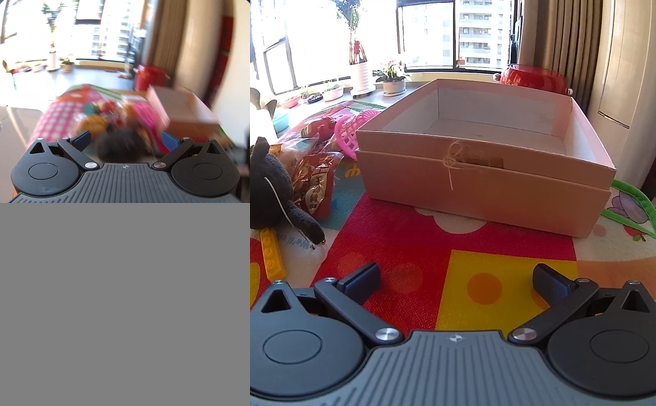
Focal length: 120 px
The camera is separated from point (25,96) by 125.8 cm.
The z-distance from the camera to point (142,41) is 128.4 cm.
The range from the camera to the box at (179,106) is 44.1 cm.
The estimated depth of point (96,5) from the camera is 195.6 cm.
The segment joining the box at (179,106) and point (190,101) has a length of 5.0 cm.
